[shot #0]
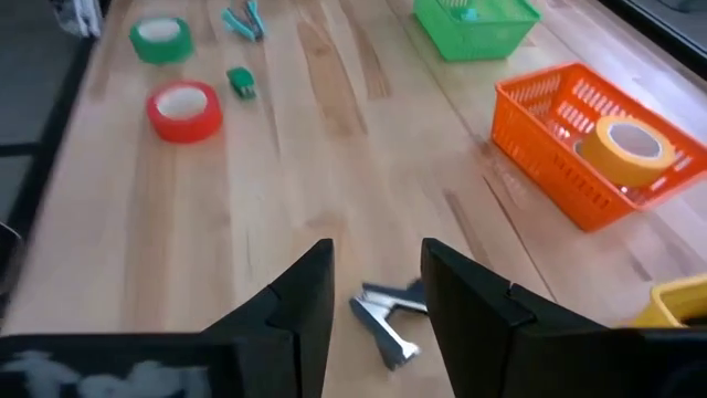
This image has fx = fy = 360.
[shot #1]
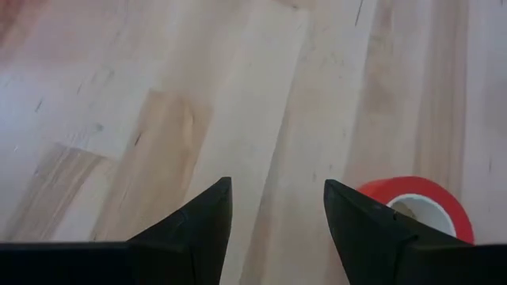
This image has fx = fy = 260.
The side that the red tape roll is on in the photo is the right.
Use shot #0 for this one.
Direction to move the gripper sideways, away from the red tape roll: right.
